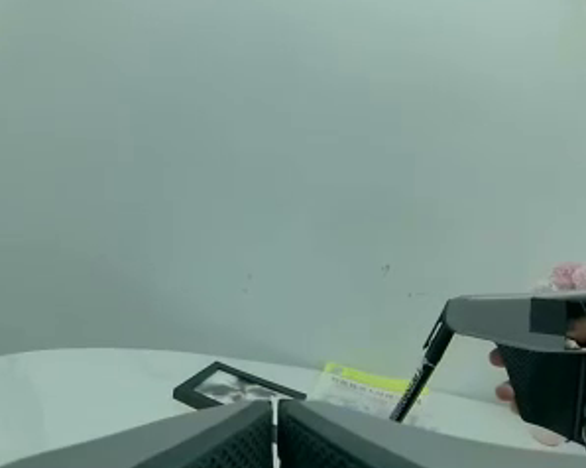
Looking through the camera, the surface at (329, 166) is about 21.8 inches away.
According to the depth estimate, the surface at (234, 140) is 22.2 inches from the camera.
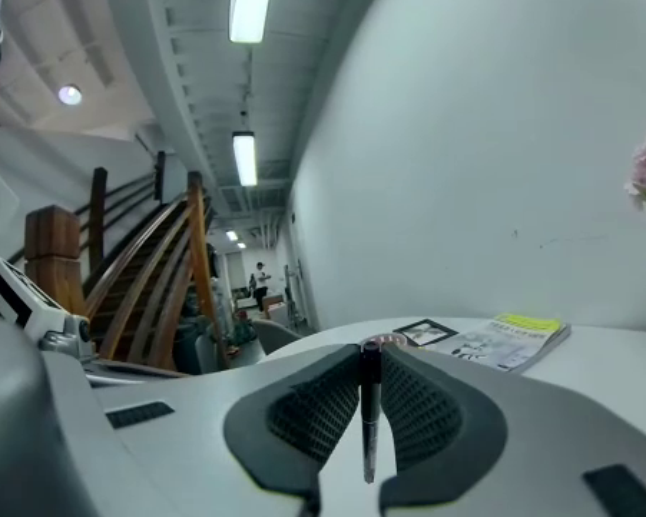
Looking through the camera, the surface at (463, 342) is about 15.2 inches away.
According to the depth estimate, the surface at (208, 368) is 80.1 inches from the camera.
